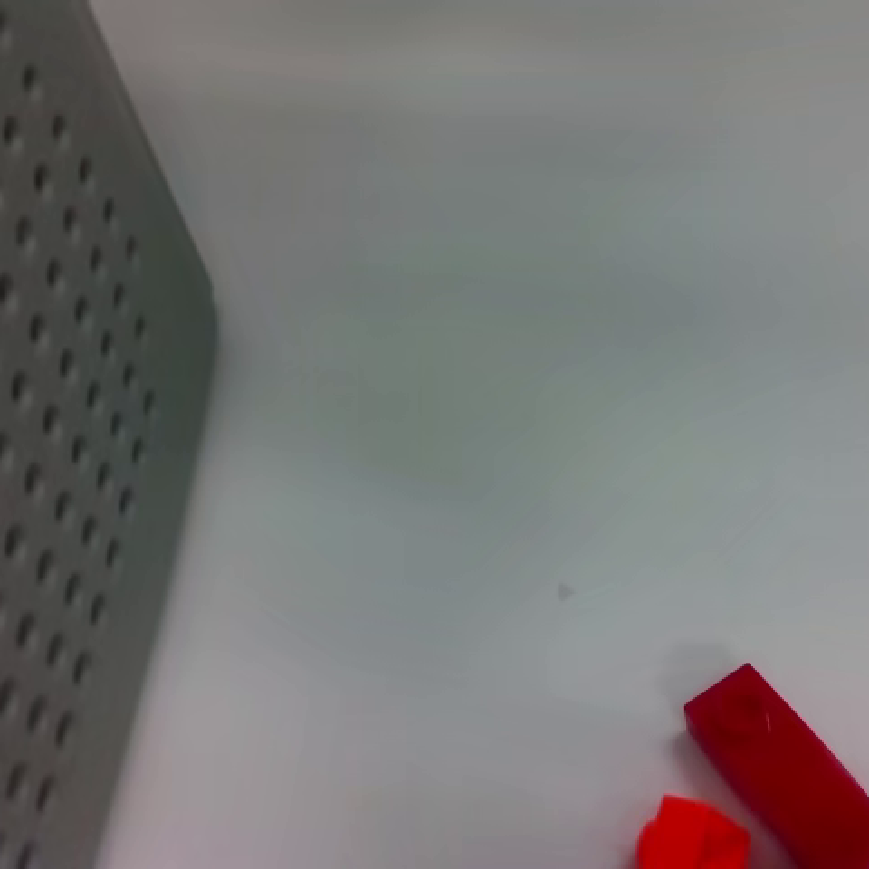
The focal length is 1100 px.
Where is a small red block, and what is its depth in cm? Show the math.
Location: (696, 839)
Edges: (641, 831), (746, 831)
Apparent span = 746 - 641 = 105 px
Actual span ~ 1.8 cm
Distance = focal length * actual span / apparent span = 1100 * 1.8 / 105 = 18.9 cm
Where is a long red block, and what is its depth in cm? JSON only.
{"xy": [797, 770], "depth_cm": 19.1}
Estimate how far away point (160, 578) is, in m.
0.220
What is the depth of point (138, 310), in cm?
20.2
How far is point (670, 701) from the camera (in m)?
0.210
